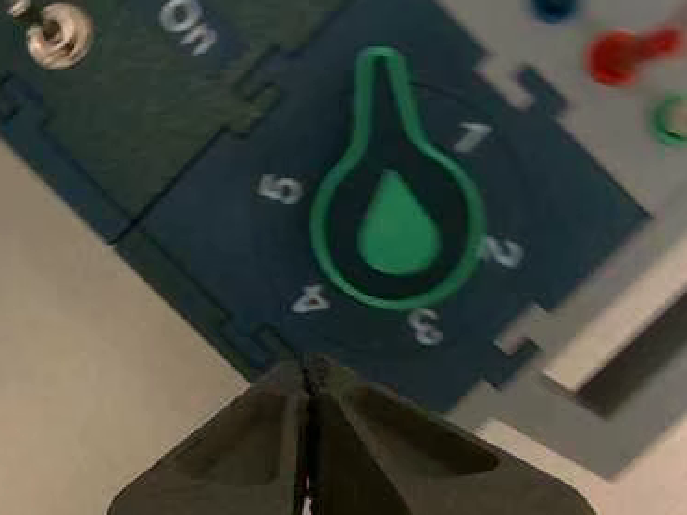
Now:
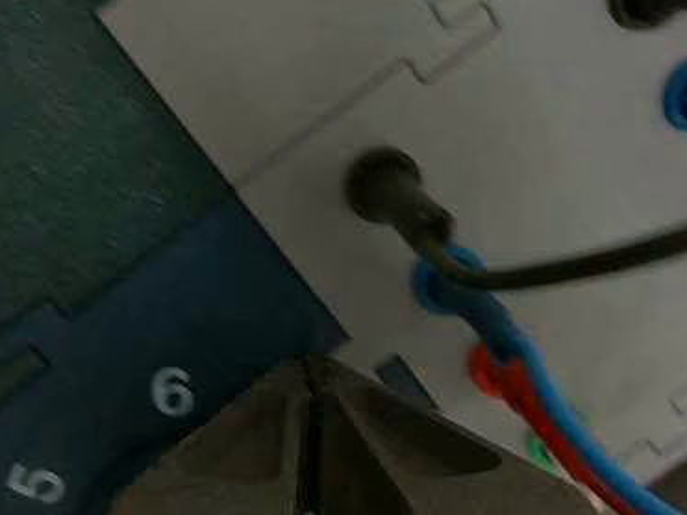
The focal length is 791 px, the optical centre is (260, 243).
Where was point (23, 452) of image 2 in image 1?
[269, 164]
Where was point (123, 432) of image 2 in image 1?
[337, 138]
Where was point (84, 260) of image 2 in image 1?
[299, 16]
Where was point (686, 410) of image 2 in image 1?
out of view
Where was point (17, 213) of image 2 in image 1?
out of view
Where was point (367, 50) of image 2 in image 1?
out of view
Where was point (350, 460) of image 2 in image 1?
on the gripper
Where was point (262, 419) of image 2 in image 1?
on the gripper
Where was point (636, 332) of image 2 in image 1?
out of view
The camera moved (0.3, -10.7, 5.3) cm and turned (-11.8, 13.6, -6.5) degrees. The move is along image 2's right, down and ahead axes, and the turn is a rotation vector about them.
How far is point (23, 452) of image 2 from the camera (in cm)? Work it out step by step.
Same point in image 1: (269, 164)
Lens distortion: small
Corrected for the turn = (269, 164) rotated by (11.8, -13.6, 6.5) degrees = (93, -21)
Parallax in y = -21 - 452 = -473 px
Pixels from centre = -21 - 243 = -264 px
Depth = (focal length × move down - pixels from centre × move ahead) / parallax = (791 × (-10.7) - (-264) × 5.3) / (-473) = (-8463.7 - (-1399.2)) / (-473) = -7064.5 / (-473) = 14.9 cm
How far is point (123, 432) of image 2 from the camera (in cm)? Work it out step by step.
Same point in image 1: (337, 138)
Lens distortion: small
Corrected for the turn = (337, 138) rotated by (11.8, -13.6, 6.5) degrees = (169, -37)
Parallax in y = -37 - 432 = -469 px
Pixels from centre = -37 - 243 = -280 px
Depth = (focal length × move down - pixels from centre × move ahead) / parallax = (791 × (-10.7) - (-280) × 5.3) / (-469) = (-8463.7 - (-1484)) / (-469) = -6979.7 / (-469) = 14.9 cm
